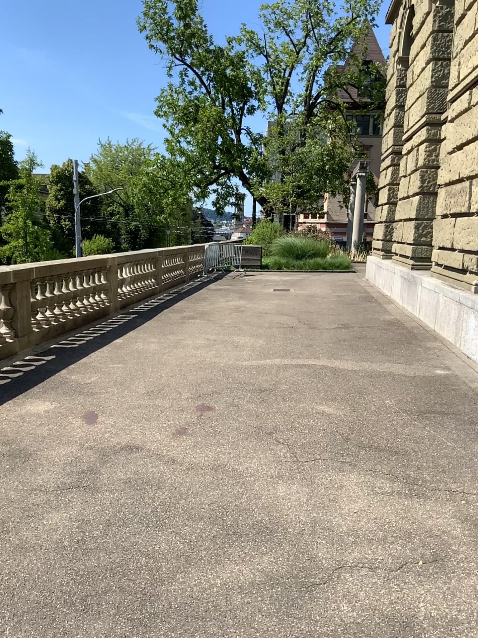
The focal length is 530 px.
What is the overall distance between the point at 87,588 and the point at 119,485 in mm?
948

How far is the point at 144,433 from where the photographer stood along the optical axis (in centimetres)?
396

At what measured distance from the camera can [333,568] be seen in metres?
2.42

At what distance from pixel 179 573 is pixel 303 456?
1.42 m

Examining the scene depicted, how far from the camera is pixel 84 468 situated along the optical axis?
3508 mm

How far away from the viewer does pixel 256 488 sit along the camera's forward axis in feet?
10.4

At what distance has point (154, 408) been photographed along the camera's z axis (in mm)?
4645

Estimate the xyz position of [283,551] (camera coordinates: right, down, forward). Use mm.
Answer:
(221, 1153, 2561)

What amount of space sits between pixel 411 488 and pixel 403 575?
0.83 meters

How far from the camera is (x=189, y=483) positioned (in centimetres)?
323

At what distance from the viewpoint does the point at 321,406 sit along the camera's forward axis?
15.1ft

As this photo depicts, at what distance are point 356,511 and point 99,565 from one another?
1.36 m

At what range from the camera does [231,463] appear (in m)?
3.50

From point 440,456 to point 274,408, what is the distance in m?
1.48

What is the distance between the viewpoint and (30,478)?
335 cm

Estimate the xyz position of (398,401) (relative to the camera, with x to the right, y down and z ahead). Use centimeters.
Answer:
(142, 79, 469)

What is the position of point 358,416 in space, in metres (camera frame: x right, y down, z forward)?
(0.99, 0.85, 4.35)
